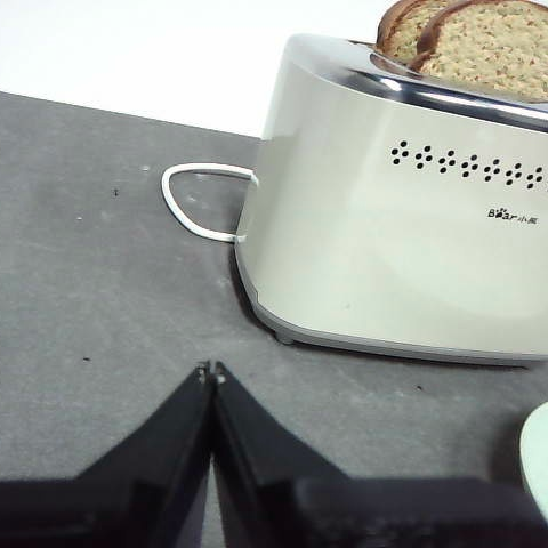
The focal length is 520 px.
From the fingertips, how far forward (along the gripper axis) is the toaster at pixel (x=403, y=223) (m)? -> 0.172 metres
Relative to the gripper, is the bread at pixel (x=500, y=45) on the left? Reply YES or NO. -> NO
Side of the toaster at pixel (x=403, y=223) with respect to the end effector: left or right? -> Right
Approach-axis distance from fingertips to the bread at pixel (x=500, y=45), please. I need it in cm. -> 25.6 centimetres
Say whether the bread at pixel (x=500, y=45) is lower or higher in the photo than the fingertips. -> Higher
